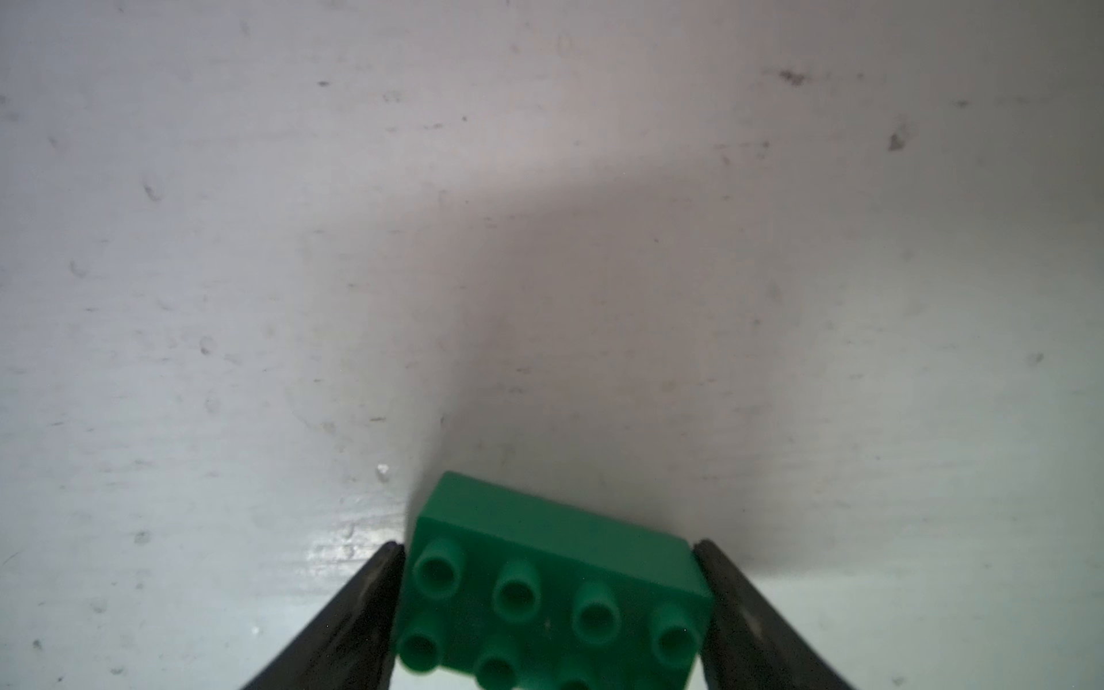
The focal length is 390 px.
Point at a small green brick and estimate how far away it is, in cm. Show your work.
Location: (549, 597)
Edge pixels: (406, 564), (699, 648)
Size in the image = sqrt((699 - 406)^2 + (648 - 564)^2) = 305 px
Actual size ≈ 6.1 cm
Depth = focal length * actual size / size in the image = 390 * 6.1 / 305 = 7.8 cm
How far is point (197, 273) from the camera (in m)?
0.09
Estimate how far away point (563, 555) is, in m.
0.08
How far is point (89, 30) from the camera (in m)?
0.08
